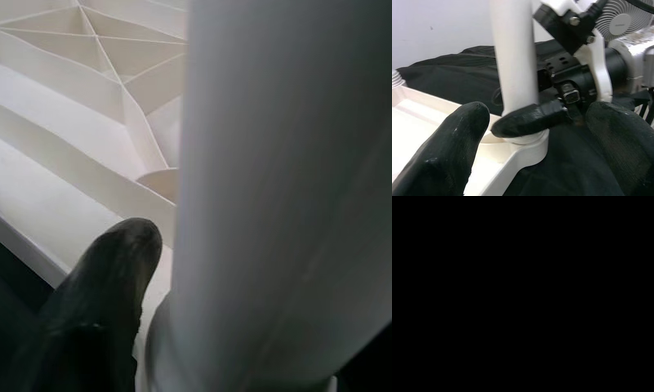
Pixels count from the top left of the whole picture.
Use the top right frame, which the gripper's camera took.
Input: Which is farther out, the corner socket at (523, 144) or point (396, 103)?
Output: point (396, 103)
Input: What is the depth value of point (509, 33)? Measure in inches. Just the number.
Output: 5.8
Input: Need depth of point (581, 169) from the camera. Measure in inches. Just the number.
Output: 8.3
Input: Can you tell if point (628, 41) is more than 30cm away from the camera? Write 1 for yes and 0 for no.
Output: 0
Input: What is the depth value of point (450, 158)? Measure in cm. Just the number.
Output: 5.9
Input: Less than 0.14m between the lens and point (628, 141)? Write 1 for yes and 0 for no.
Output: 1
